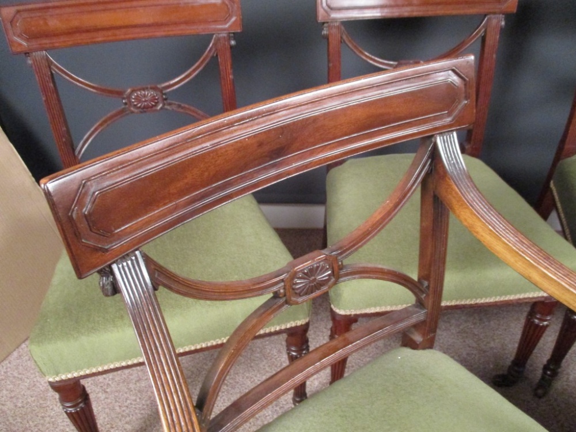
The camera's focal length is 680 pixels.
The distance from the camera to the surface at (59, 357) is 1089 mm.
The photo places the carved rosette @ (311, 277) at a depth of 883 mm.
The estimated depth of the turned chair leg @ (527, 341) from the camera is 1348 mm.
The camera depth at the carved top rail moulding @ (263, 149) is 806 mm.
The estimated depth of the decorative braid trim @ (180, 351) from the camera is 1146 mm.
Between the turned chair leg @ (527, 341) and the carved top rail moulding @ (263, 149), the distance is 808 mm.
